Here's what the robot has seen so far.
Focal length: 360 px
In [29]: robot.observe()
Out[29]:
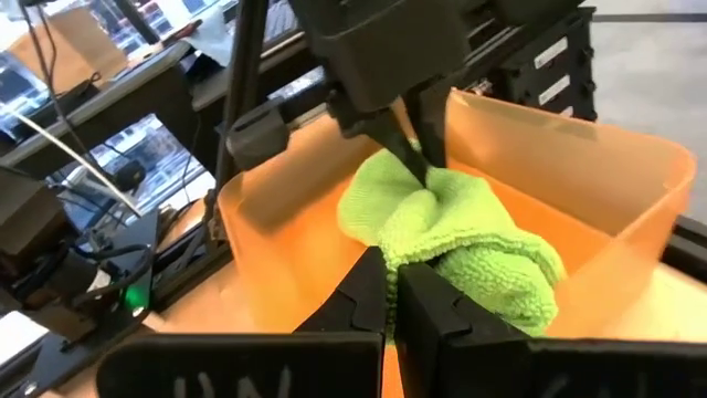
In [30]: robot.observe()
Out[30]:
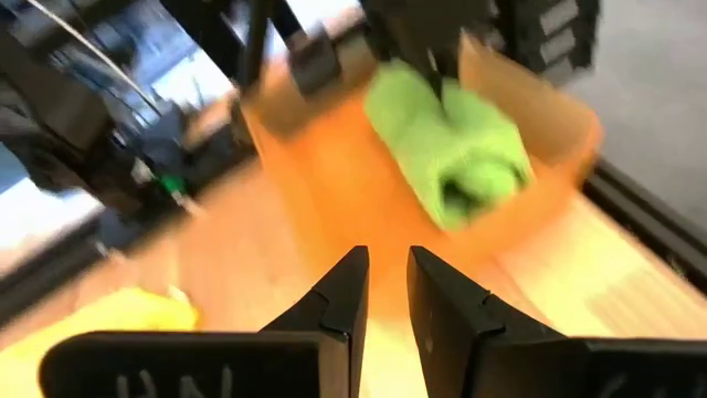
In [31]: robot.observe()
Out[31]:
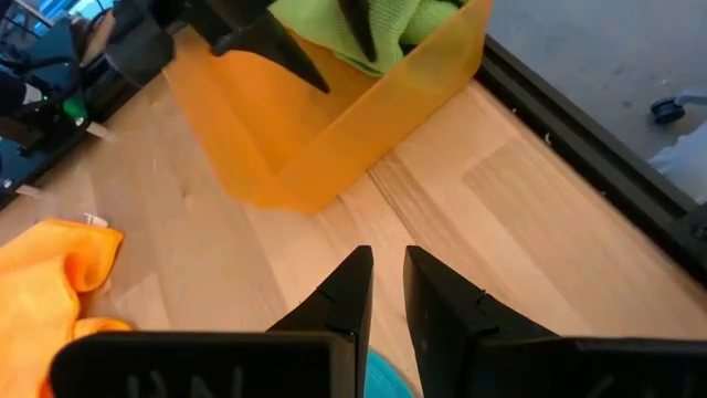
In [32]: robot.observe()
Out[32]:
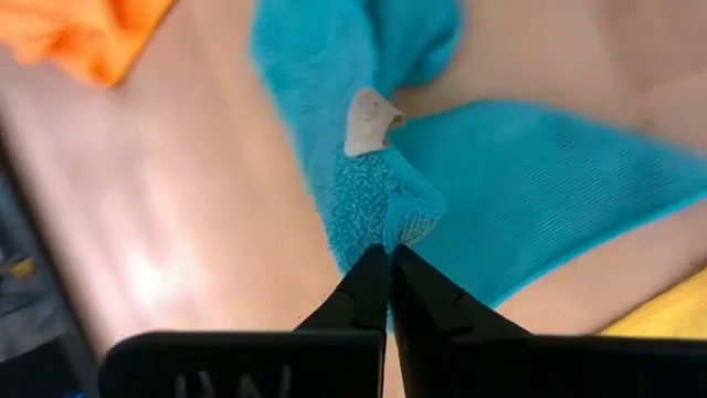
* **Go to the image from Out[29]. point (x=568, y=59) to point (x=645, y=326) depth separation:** 21.9 centimetres
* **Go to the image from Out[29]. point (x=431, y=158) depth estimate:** 22.3 centimetres
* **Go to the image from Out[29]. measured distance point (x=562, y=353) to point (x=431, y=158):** 19.5 centimetres
